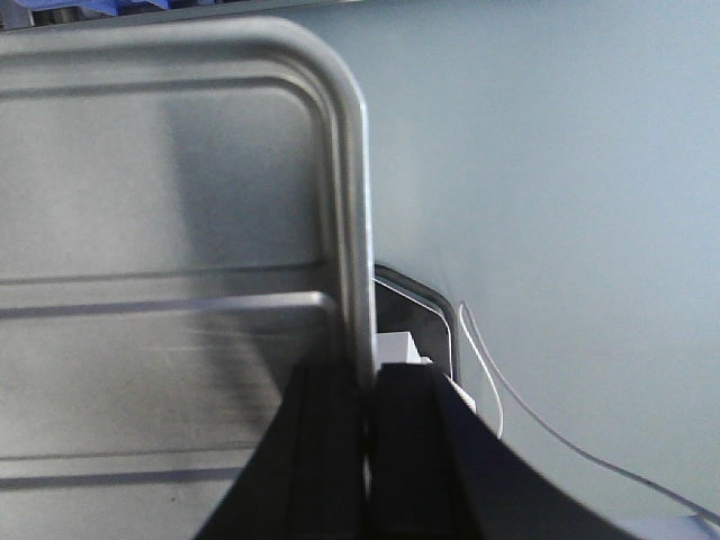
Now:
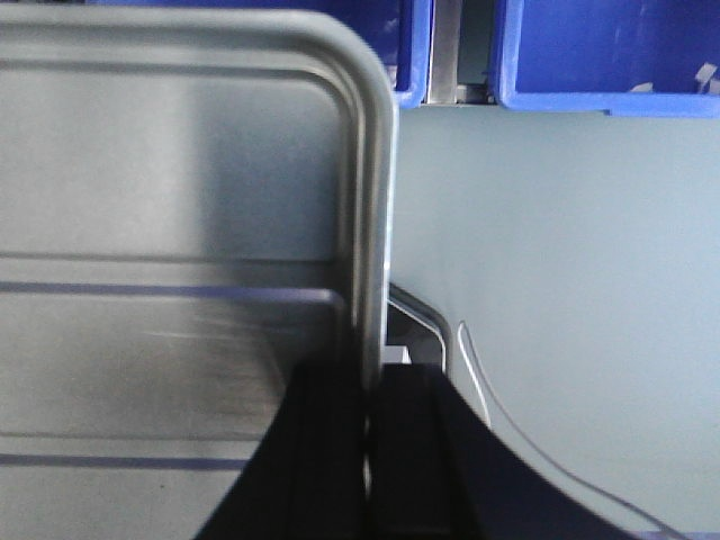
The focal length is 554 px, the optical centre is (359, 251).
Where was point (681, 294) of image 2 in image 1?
[681, 250]
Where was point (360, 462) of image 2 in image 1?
on the gripper
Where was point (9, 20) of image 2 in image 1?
out of view
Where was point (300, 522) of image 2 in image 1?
on the gripper
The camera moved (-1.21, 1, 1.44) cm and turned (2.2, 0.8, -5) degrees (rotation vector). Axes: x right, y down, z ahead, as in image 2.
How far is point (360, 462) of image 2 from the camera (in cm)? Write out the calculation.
Same point in image 1: it moves with the camera, so can't triangulate
Estimated depth ~ 8.5 cm
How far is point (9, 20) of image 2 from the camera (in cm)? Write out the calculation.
Same point in image 1: out of view, so can't triangulate
Estimated depth ~ 10.3 cm
